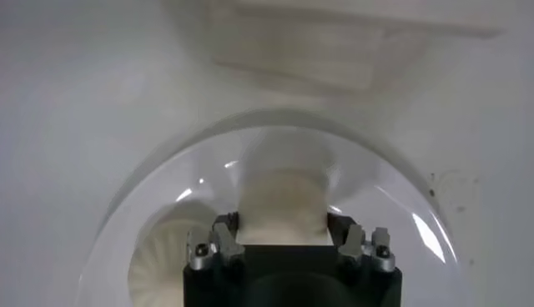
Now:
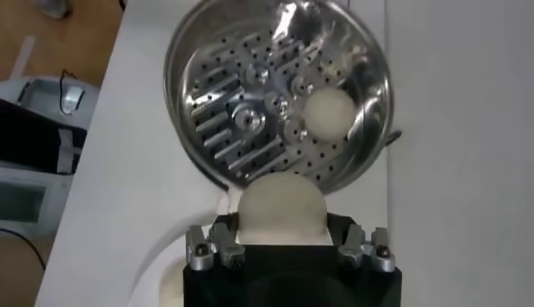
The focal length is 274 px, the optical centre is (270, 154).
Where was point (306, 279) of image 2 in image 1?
on the gripper
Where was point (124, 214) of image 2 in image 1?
[58, 141]
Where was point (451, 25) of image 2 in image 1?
out of view
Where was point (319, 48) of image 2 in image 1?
out of view
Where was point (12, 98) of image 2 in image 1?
out of view
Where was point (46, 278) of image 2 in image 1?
out of view
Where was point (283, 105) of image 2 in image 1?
out of view
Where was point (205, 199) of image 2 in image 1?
[204, 98]
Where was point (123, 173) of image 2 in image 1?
[46, 67]
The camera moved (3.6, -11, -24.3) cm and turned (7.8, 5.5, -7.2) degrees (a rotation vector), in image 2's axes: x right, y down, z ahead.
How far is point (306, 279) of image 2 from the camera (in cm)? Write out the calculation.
Match in image 1: it moves with the camera, so can't triangulate
Depth by eye ≈ 13.3 cm
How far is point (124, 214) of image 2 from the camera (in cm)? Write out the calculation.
Match in image 1: (58, 141)
Lens distortion: small
Corrected for the turn = (58, 141) rotated by (-7.8, -5.5, 7.2) degrees = (15, 148)
Parallax in x = 15 − 124 = -109 px
Pixels from centre = 15 − 270 = -255 px
Depth = (focal length × move right − pixels from centre × move ahead) ÷ parallax = (274 × 3.6 − (-255) × (-24.3)) ÷ (-109) = (986.4 − 6196.5) ÷ (-109) = -5210.1 ÷ (-109) = 47.8 cm
